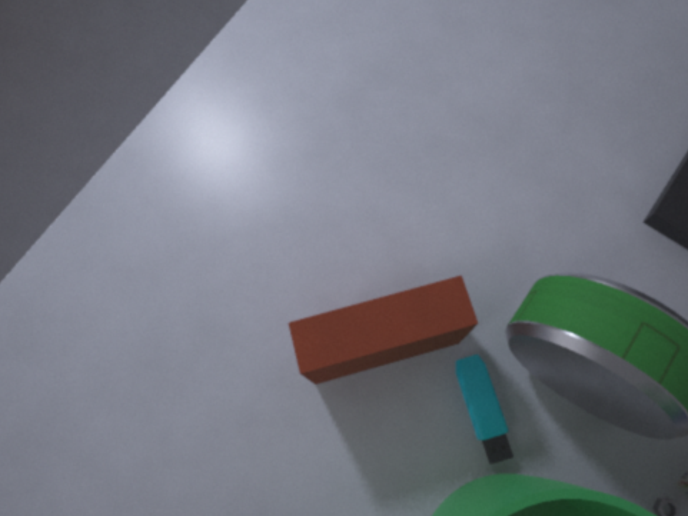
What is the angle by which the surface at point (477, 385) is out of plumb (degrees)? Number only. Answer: 90
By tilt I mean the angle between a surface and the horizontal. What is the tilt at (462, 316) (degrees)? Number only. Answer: 0
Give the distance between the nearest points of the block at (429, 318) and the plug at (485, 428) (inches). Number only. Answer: 0.3
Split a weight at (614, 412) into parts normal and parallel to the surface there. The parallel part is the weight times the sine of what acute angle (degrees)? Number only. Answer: 90
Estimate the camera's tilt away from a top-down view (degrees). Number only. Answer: 19
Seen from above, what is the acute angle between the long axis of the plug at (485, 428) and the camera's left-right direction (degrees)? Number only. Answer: 75
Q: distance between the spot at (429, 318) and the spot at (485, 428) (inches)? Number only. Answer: 2.8
